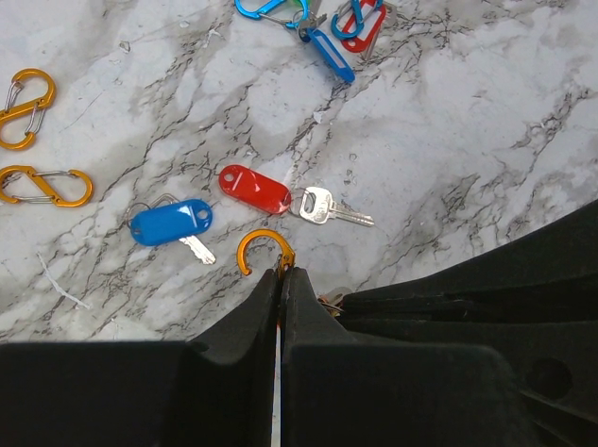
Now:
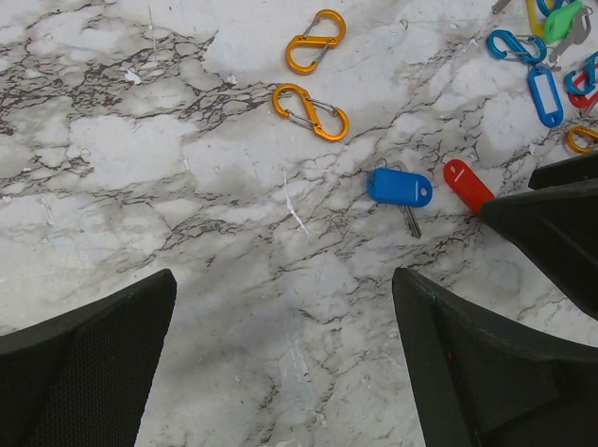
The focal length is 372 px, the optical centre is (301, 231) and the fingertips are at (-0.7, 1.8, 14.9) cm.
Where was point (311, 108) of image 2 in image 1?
[43, 182]
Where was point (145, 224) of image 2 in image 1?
out of view
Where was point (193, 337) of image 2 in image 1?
out of view
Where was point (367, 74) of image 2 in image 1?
[99, 118]
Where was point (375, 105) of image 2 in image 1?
[120, 146]
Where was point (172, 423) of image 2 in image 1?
out of view
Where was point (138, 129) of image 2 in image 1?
out of view
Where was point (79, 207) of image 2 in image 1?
out of view
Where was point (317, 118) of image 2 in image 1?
[54, 189]
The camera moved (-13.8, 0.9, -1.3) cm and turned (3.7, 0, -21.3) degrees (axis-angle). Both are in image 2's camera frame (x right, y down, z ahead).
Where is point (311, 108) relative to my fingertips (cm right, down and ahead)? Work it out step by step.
Match in image 1: (43, 182)
Lens distortion: small
Without the rotation = (43, 182) rotated by (-3.7, 0, 21.3) degrees = (77, 117)
Disparity in x = 77 - 311 = -234 px
Pixels from centre = 77 - 301 = -224 px
Depth = (focal length * move right - pixels from centre * move ahead) / disparity = (372 * (-13.8) - (-224) * (-1.3)) / (-234) = (-5133.6 - 291.2) / (-234) = -5424.8 / (-234) = 23.2 cm
Right of the camera = (x - centre x) * depth / focal length = (311 - 301) * 23.2 / 372 = 0.6 cm
Down from the camera = (y - centre y) * depth / focal length = (108 - 231) * 23.2 / 372 = -7.7 cm
From the fingertips = (right, down, depth) - fingertips = (0.6, -7.7, 23.2) - (-0.7, 1.8, 14.9) = (1.3, -9.5, 8.3) cm
Between the fingers? no
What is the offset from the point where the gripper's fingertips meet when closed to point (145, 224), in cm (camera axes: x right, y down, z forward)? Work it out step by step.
Match in image 1: out of view, so can't triangulate
Depth: about 20.1 cm
Right of the camera = (x - centre x) * depth / focal length = (145 - 301) * 20.1 / 372 = -8.4 cm
Down from the camera = (y - centre y) * depth / focal length = (224 - 231) * 20.1 / 372 = -0.4 cm
From the fingertips = (right, down, depth) - fingertips = (-8.4, -0.4, 20.1) - (-0.7, 1.8, 14.9) = (-7.7, -2.2, 5.2) cm
Between the fingers? no
